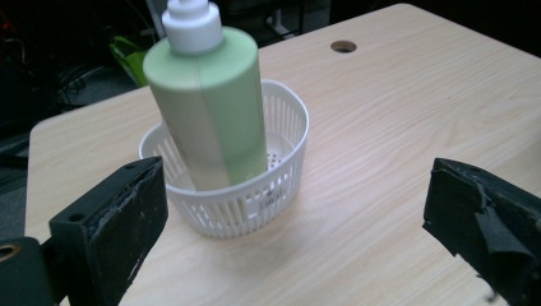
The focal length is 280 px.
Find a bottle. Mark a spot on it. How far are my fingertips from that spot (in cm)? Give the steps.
Where the fingertips would meet: at (293, 171), depth ≈ 11.4 cm
Bottle: at (202, 63), depth ≈ 17.3 cm
Ahead = object depth − fingertip depth = 17.3 − 11.4 = 5.9 cm
Right of the fingertips ≈ -5.2 cm
Down from the fingertips ≈ -6.4 cm
Total distance = √(ahead² + right² + down²) = √(5.9² + (-5.2)² + (-6.4)²) = 10.1 cm
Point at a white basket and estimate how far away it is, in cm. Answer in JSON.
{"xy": [227, 212], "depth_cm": 24.6}
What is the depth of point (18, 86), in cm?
120.1
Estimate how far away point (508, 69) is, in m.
0.47
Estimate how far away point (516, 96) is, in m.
0.42
